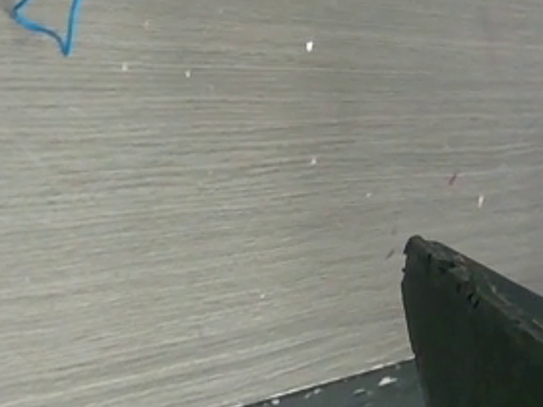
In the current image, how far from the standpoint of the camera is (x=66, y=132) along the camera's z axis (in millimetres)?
319

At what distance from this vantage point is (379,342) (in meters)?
0.470

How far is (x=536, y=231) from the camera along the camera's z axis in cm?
57.2

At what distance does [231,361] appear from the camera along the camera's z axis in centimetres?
39.6

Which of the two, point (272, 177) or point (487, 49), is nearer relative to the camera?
point (272, 177)

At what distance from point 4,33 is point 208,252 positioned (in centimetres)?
14.5

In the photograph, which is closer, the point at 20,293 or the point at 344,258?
the point at 20,293

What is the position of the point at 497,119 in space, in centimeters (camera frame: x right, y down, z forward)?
(15.0, -5.7, 52.4)

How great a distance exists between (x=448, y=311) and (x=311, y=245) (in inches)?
11.65

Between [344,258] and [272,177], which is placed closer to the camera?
[272,177]

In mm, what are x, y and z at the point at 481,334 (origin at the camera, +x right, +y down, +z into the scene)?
(30, 19, 115)

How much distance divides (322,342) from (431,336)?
0.306 m

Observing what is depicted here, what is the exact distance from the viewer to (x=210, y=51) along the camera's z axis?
0.363 meters

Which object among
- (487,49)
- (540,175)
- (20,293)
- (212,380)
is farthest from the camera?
(540,175)

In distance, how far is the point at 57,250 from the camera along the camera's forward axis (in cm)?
32.3

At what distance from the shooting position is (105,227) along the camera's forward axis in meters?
0.338

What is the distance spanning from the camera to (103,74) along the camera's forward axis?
12.89 inches

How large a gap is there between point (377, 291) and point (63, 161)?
22.0 centimetres

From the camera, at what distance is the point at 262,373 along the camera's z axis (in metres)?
0.410

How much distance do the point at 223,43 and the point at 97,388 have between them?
0.568 ft

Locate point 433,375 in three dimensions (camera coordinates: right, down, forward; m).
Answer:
(0.028, 0.030, 0.136)

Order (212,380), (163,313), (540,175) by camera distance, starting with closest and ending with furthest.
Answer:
(163,313)
(212,380)
(540,175)

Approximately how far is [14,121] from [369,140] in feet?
0.703
